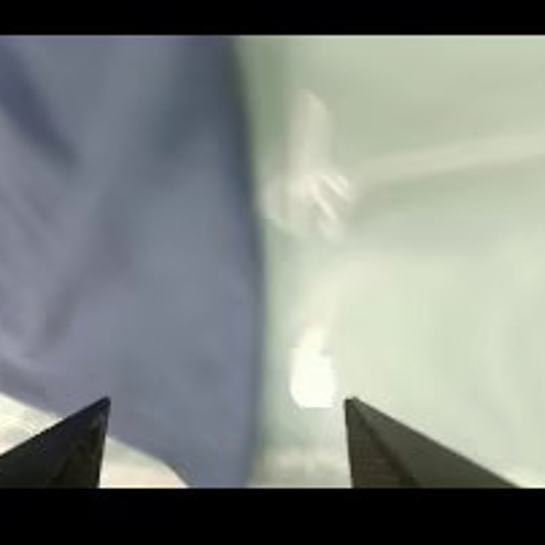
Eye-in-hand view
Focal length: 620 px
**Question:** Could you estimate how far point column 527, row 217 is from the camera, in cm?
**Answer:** Depth: 18 cm.

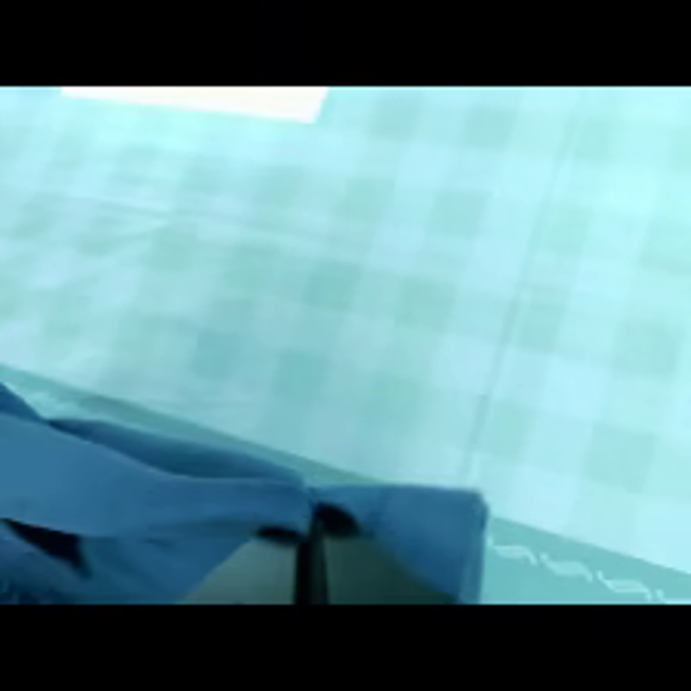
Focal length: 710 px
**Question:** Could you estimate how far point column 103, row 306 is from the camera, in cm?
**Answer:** Depth: 64 cm.

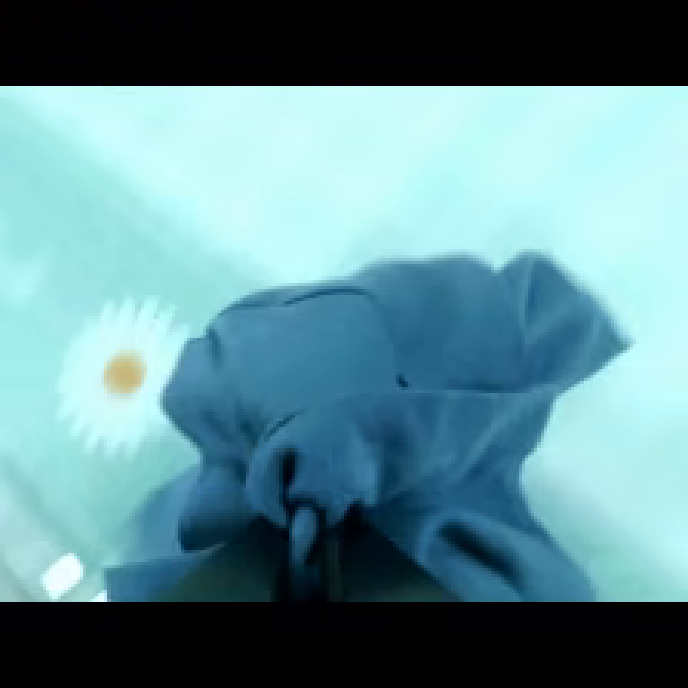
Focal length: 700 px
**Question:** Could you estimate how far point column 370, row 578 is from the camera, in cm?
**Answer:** Depth: 14 cm.

